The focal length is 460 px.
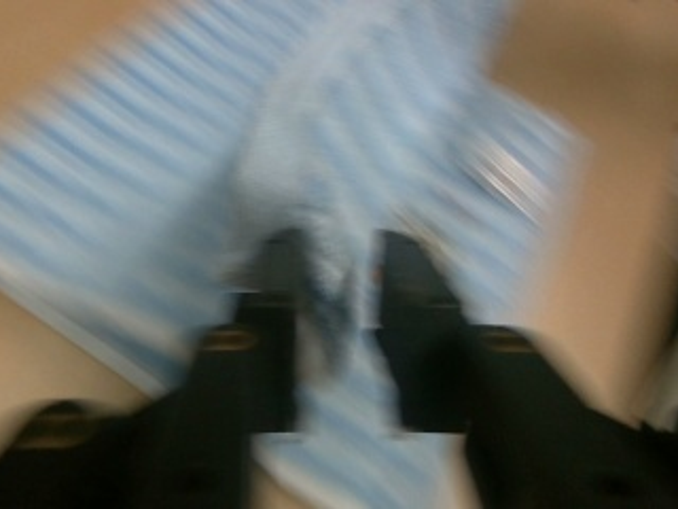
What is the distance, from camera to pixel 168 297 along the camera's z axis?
195 millimetres

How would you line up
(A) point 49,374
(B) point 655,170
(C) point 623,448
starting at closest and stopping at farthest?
(C) point 623,448, (A) point 49,374, (B) point 655,170

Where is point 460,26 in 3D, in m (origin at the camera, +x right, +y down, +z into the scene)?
(0.082, -0.155, 0.320)

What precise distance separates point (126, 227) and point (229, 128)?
0.260ft

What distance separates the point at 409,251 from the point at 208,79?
8.18 inches

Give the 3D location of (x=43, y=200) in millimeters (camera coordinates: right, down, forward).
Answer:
(-140, -26, 204)

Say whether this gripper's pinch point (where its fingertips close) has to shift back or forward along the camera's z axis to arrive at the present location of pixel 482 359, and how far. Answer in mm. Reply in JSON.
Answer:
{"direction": "back", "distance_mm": 43}

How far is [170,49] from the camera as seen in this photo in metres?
0.263

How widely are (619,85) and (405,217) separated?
0.673ft

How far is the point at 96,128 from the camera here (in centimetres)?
22.7

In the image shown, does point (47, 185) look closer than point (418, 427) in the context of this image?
No

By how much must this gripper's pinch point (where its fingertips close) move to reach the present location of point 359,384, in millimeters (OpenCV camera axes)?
(8, 48, 81)

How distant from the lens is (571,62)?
1.088ft

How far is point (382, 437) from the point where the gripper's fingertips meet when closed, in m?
0.100

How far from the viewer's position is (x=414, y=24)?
12.04 inches

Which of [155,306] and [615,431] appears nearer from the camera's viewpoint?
[615,431]

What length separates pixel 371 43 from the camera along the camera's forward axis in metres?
0.287

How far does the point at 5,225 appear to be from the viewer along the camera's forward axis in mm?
194

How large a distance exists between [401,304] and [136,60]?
0.803 ft

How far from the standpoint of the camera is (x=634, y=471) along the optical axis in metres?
0.053

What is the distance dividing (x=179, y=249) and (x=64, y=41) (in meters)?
0.156

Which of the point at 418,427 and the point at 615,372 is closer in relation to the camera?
the point at 418,427

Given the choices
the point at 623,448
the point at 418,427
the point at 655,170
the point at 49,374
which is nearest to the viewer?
the point at 623,448

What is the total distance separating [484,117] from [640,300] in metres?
0.130

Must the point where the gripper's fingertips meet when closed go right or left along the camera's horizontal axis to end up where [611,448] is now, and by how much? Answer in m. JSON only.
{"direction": "right", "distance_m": 0.032}

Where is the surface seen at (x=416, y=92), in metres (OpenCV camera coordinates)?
(0.045, -0.097, 0.278)

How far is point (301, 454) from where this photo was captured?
176 millimetres
